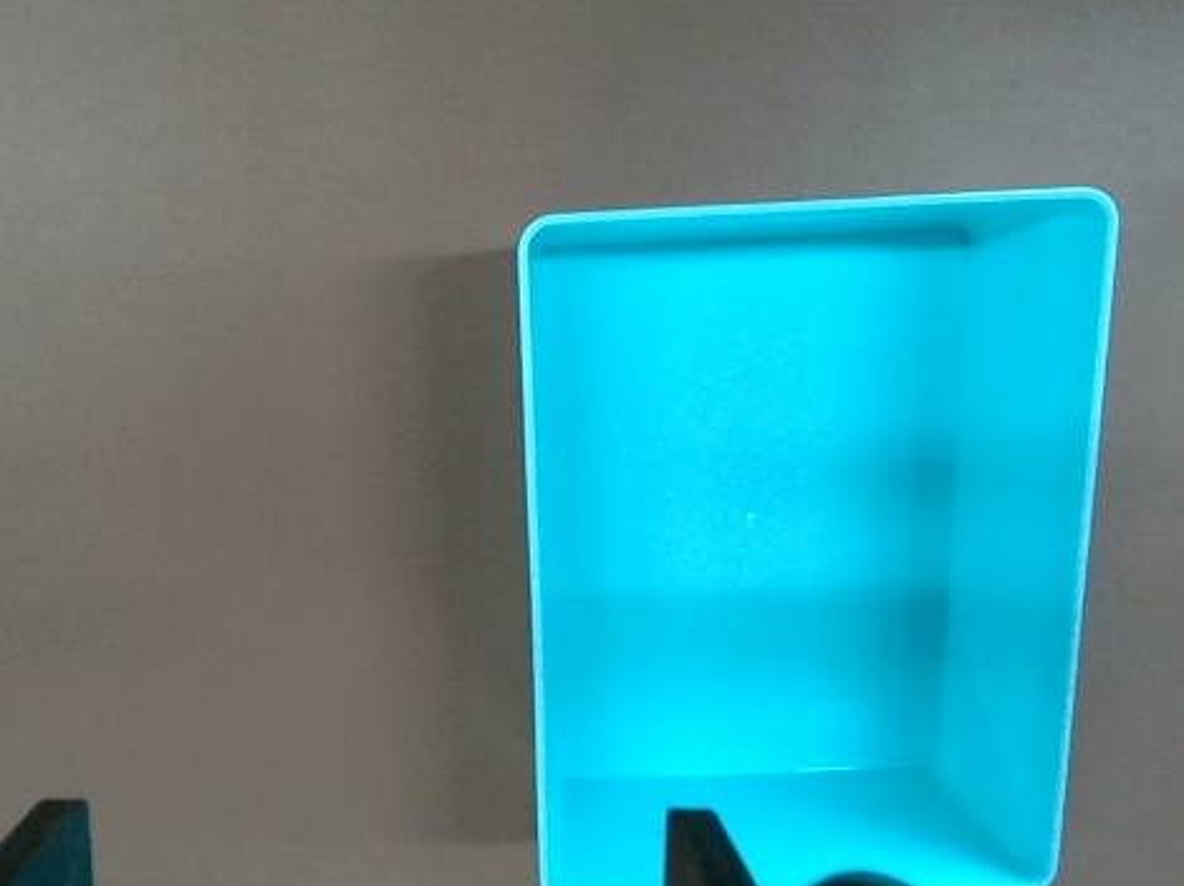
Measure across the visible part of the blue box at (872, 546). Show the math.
Physical span ≈ 25.6 cm
Edges: (531, 557), (1086, 540)
Span in pixels = √((1086 − 531)² + (557 − 540)²) = 555 px
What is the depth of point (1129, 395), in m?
0.502
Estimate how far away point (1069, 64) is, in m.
0.470
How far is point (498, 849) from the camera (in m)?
0.565
